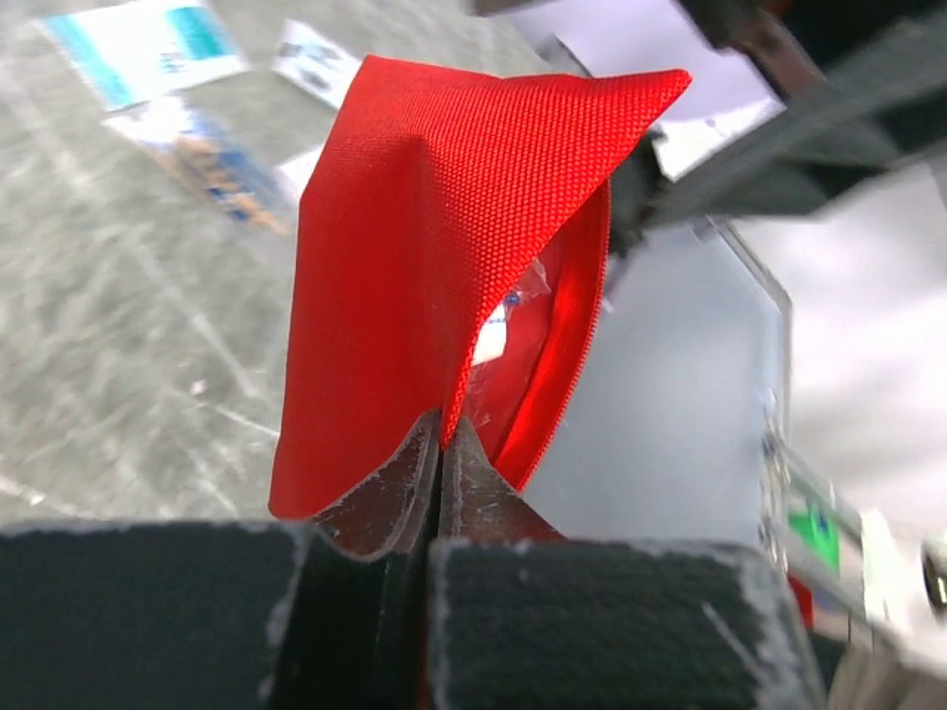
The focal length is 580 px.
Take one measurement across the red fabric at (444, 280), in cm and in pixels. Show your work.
Physical size ≈ 9.8 cm
Edges: (299, 225), (590, 336)
Size in the image = sqrt((590 - 299)^2 + (336 - 225)^2) = 311 px
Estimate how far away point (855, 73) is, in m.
0.121
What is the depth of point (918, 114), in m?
0.145
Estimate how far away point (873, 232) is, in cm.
79.9
